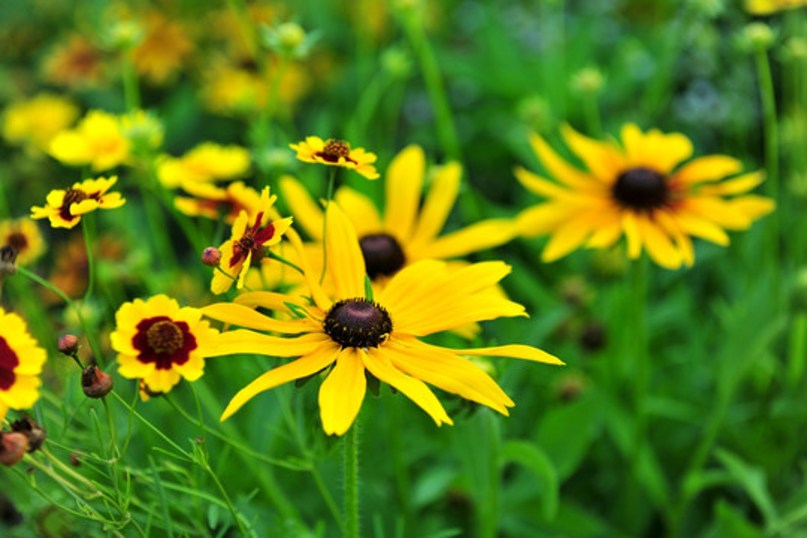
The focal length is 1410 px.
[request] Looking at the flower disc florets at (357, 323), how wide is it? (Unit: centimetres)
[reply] 1.7 centimetres
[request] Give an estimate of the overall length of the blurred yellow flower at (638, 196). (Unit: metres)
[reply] 0.090 metres
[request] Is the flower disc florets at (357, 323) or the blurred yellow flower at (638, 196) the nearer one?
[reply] The flower disc florets
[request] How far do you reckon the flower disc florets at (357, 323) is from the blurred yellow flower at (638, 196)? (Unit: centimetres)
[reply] 16.8 centimetres
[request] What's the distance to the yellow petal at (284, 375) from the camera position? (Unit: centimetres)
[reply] 33.4 centimetres
